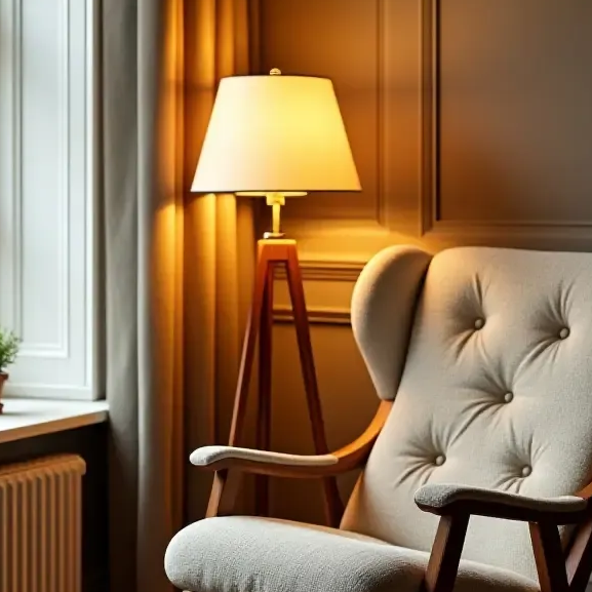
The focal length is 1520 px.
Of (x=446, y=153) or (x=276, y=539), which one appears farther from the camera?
(x=446, y=153)

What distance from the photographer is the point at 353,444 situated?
3.27 m

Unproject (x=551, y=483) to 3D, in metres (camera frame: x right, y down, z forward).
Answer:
(0.50, 0.37, 2.95)

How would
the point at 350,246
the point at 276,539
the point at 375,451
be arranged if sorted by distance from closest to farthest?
the point at 276,539
the point at 375,451
the point at 350,246

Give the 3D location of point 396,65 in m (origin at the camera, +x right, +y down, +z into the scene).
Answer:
(0.25, -0.57, 3.79)

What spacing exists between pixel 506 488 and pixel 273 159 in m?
0.88

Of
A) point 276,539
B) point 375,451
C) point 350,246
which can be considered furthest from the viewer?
point 350,246

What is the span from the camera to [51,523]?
11.4 ft

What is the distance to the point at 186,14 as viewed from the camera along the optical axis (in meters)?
3.66

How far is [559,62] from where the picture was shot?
3577mm

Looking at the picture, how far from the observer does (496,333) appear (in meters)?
3.20

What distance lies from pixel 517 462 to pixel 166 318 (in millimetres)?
942

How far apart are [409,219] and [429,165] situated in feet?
0.46

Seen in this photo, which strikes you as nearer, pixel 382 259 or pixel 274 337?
pixel 382 259

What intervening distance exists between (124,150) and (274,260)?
17.9 inches

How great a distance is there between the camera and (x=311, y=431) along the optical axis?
12.8 ft

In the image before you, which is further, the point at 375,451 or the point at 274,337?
the point at 274,337

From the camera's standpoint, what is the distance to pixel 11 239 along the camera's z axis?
3.82 m

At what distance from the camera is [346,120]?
152 inches

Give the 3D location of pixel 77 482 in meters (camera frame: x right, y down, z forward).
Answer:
(-0.51, 0.44, 3.55)

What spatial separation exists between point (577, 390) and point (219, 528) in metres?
0.78

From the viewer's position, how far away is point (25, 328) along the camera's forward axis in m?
3.82

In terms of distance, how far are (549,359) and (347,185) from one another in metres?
0.65
